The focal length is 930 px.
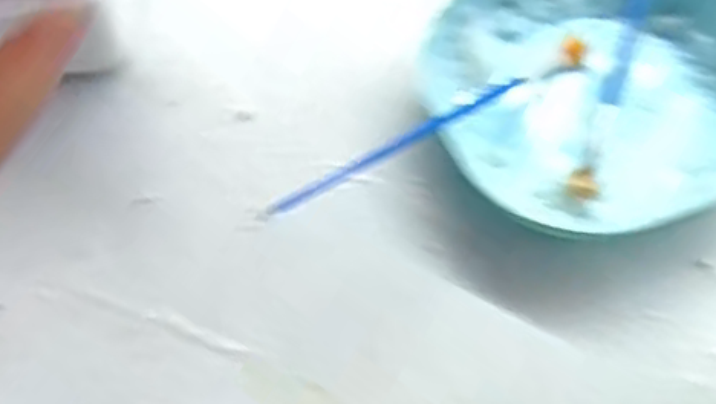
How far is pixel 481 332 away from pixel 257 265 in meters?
0.09

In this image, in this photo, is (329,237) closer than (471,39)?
Yes

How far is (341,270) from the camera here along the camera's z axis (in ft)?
1.14

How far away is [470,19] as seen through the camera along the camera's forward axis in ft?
1.29

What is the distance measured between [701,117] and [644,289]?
0.272 feet

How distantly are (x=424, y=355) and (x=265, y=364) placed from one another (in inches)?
2.21

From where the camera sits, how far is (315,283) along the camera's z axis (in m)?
0.34

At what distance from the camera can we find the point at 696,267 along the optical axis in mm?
342

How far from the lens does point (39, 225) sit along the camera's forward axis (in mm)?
360

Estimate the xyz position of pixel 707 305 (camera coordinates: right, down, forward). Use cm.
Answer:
(12.5, 3.7, 33.4)

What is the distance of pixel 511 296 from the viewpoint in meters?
0.34

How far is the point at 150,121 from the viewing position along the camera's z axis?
0.38 m

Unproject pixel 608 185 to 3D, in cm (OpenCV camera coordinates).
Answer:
(9.6, -0.6, 35.8)

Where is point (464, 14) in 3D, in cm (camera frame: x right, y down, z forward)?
(4.5, -7.9, 39.2)

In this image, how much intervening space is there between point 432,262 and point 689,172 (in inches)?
4.24

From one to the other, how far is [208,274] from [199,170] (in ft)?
0.15

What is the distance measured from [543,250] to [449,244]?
0.116 feet

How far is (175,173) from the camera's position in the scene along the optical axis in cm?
37.0

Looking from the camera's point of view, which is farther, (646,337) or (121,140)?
(121,140)

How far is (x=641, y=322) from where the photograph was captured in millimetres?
333

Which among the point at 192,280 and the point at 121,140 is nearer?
the point at 192,280
